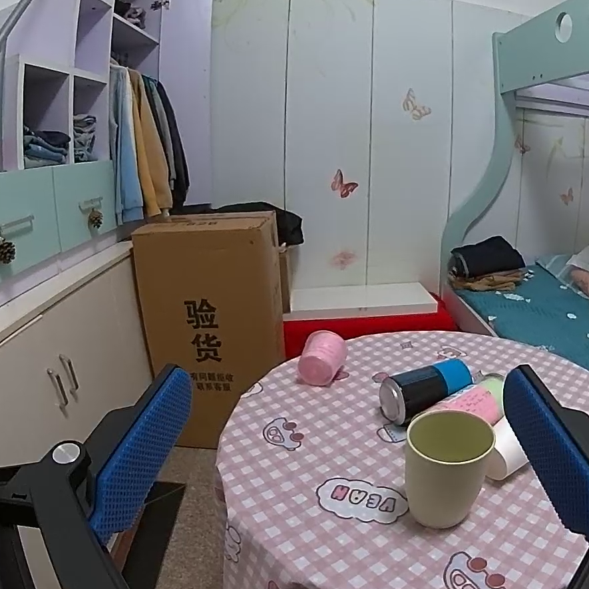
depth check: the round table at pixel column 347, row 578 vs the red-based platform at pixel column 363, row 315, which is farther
the red-based platform
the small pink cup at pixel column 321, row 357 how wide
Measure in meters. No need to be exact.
roughly 0.06 meters
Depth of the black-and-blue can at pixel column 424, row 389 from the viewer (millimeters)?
roughly 474 millimeters
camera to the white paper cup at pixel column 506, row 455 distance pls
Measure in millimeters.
roughly 355 millimeters
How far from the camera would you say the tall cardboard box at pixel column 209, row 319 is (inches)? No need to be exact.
roughly 48 inches
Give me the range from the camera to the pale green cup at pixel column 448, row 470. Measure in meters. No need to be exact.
roughly 0.29 meters
